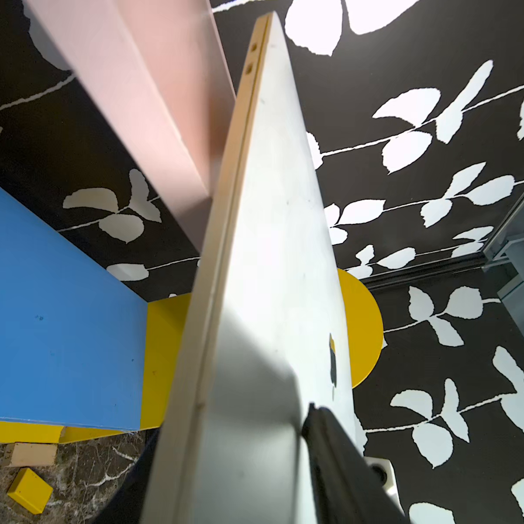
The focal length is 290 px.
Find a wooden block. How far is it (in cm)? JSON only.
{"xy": [22, 453], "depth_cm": 40.1}
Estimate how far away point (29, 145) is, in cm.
39.4
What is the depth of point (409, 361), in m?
0.735
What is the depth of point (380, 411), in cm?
69.9
